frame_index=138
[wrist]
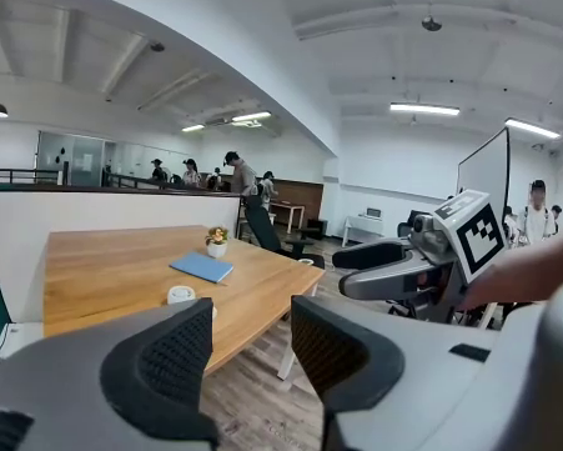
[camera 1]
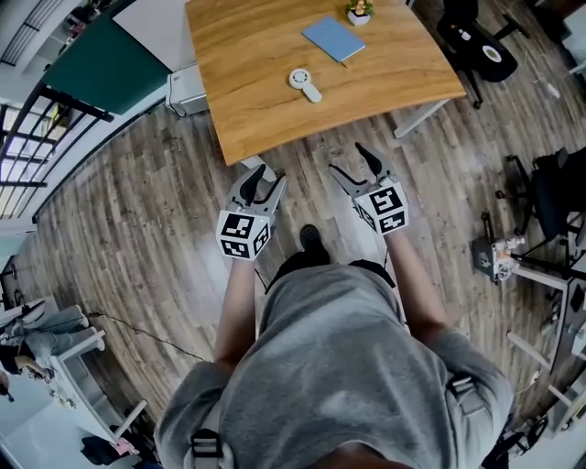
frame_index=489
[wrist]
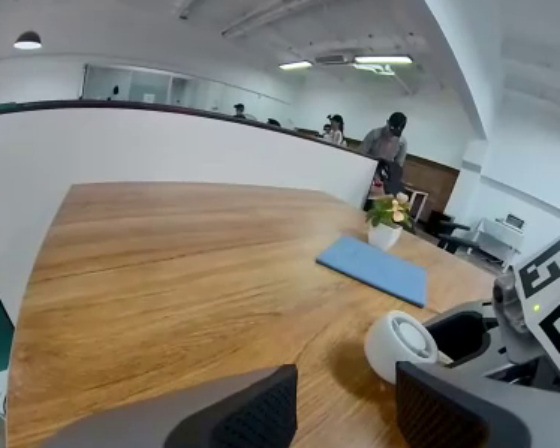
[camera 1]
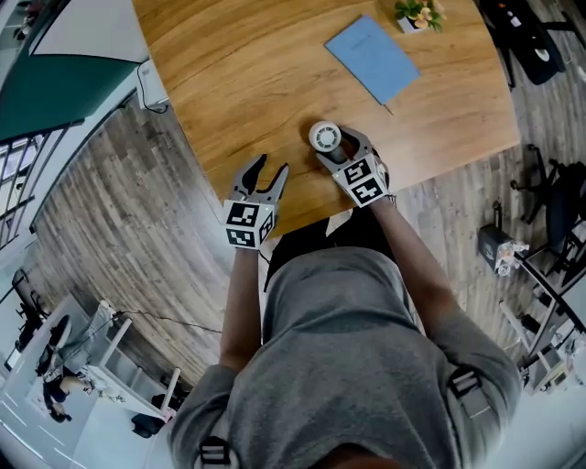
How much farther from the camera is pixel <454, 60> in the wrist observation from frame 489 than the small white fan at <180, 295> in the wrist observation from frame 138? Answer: 100.3 centimeters
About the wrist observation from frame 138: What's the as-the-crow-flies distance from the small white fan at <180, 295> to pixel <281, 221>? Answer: Approximately 501.1 centimeters
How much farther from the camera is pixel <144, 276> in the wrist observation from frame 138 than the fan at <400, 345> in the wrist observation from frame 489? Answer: 36.9 centimeters
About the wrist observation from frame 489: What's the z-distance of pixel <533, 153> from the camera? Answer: Approximately 234.8 centimeters
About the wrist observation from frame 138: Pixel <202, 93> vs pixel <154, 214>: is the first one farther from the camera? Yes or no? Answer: Yes
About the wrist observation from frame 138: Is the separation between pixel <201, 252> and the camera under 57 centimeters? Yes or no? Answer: No
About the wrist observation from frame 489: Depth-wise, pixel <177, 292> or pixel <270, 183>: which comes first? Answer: Pixel <177, 292>
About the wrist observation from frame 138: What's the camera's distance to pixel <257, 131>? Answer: Approximately 564.0 centimeters
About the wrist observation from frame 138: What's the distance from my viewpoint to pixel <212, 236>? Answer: Approximately 82.1 centimeters
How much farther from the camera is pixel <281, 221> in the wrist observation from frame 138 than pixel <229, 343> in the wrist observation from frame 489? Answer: 522.1 centimeters
